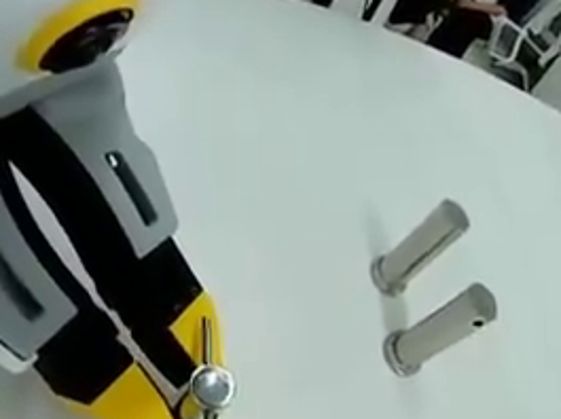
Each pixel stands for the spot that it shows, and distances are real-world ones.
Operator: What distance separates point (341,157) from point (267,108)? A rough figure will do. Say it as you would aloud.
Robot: sixty-two millimetres
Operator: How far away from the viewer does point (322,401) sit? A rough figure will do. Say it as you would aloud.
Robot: one hundred ninety-seven millimetres
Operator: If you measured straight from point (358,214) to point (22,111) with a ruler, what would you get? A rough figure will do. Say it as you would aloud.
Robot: two hundred seventeen millimetres
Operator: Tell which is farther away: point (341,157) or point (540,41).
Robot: point (540,41)
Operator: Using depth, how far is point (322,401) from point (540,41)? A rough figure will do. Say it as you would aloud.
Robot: three thousand seven hundred sixty-three millimetres
